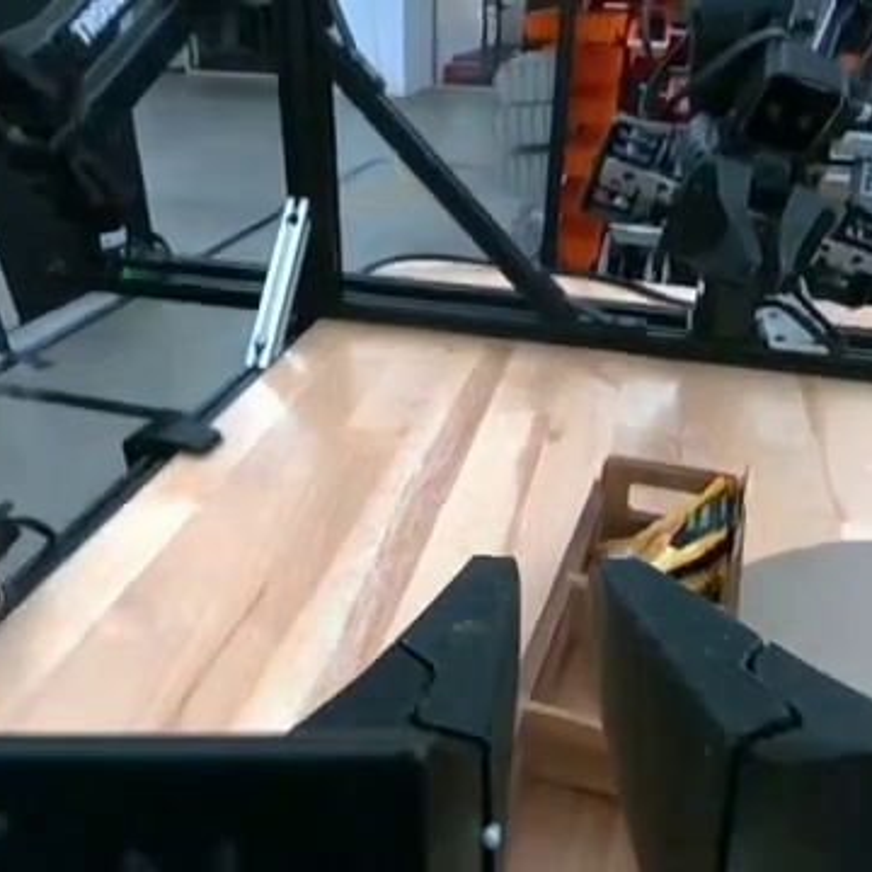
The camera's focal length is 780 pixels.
**Question:** my fingertips and the wooden tray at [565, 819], less than 0.1 m apart? Write 1 for yes and 0 for no.
**Answer:** 0

